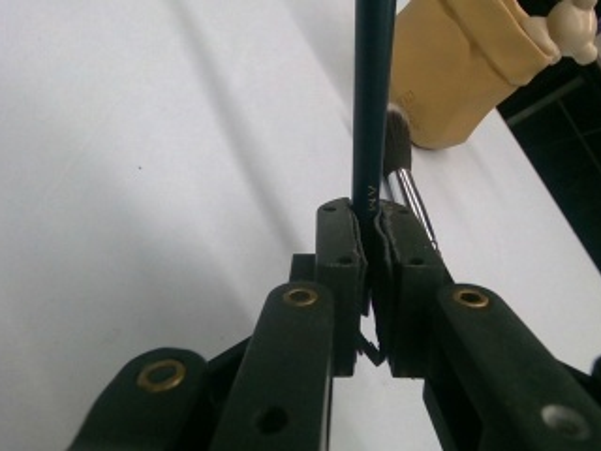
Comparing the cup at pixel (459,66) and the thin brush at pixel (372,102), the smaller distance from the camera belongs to the thin brush.
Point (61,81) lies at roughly 0.118 metres from the camera.
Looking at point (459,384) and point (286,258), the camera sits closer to point (459,384).
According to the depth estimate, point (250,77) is 0.171 metres from the camera.
